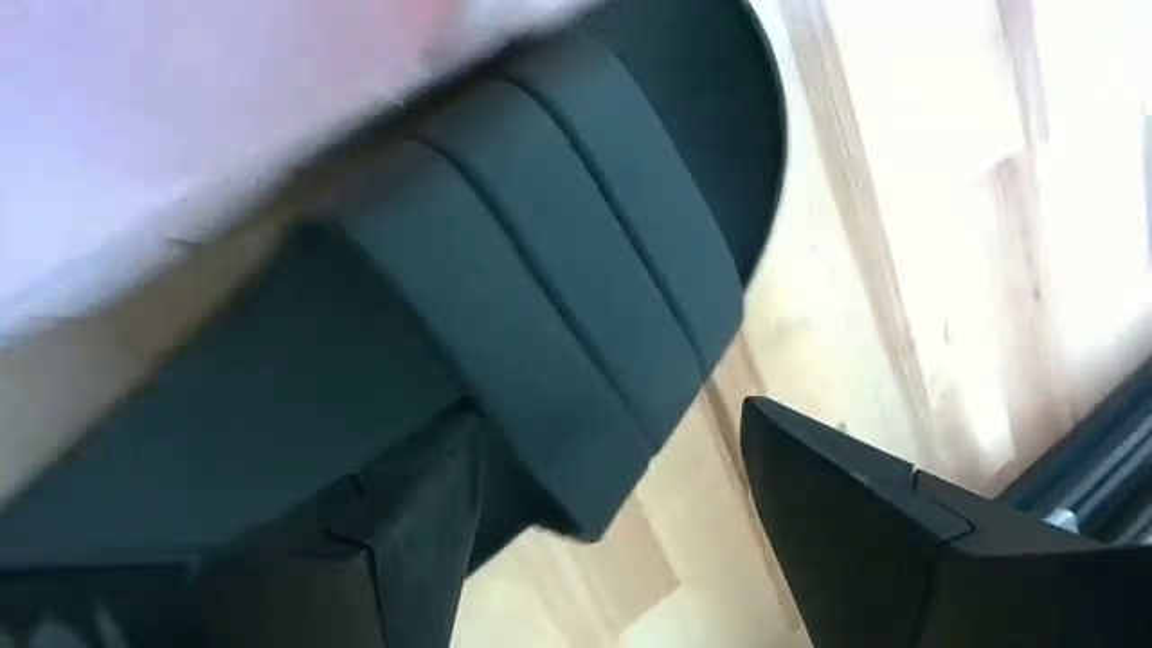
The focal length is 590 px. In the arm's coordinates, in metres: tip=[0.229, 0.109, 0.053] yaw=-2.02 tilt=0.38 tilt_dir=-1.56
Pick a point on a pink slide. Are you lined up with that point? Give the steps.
Pink slide: pixel (173, 96)
Going straight down, the gripper lands at: (579, 381)
Error right in the picture ≈ -0.081 m
Error up in the picture ≈ 0.062 m
Picture right, in the arm's axes = (cos(yaw), sin(yaw)) = (cos(-2.02), sin(-2.02)) = (-0.434, -0.901)
Picture up, in the arm's axes = (-sin(yaw), cos(yaw)) = (0.901, -0.434)
Move = error right × picture right + error up × picture up = -0.081 × (-0.434, -0.901) + 0.062 × (0.901, -0.434) = (0.091, 0.046) m
Target = tip + move = (0.229, 0.109) + (0.091, 0.046) = (0.320, 0.155) m
Length of the move = √(0.091² + 0.046²) = 0.102 m
Lined up (within 0.02 m)? 0.102 ≥ 0.02, so no
